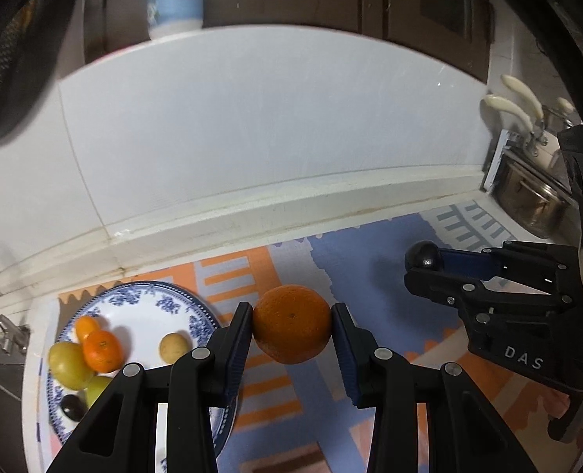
Q: what is distance of pixel (283, 321) to the camera
Give it in inches. No need to be exact. Answer in JSON.
A: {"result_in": 4}
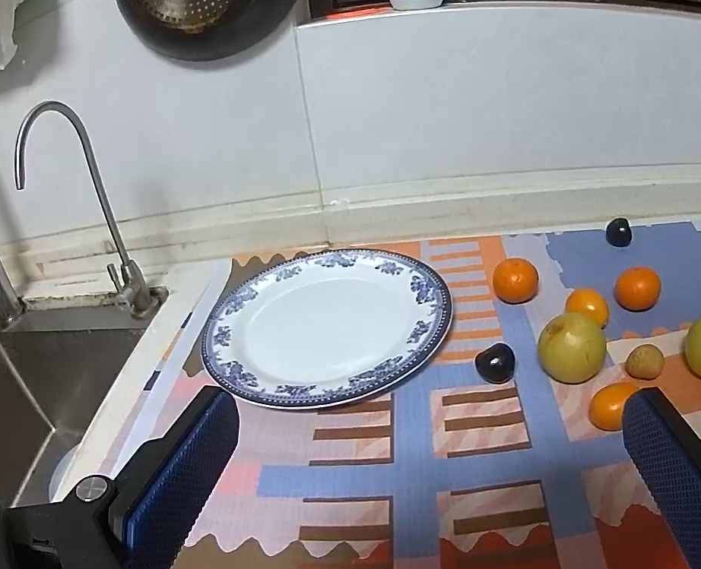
Q: what is distance of pixel (220, 382) to the camera
Give it in inches. No need to be exact. Answer in JSON.
A: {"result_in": 14}
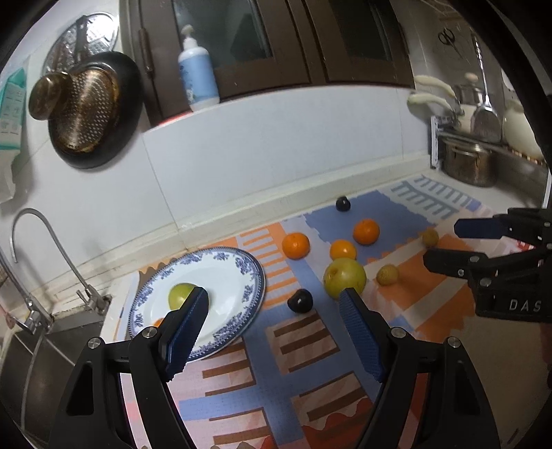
Q: what is distance of pixel (427, 151) to the camera
Give it in inches. No need to be exact. Answer in JSON.
A: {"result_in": 19}
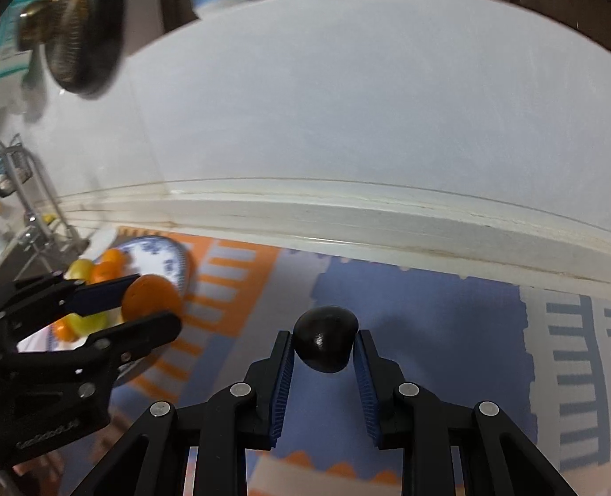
Q: what is distance of pixel (331, 333) to the camera
Give it in inches. No need to be exact. Answer in JSON.
A: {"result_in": 4}
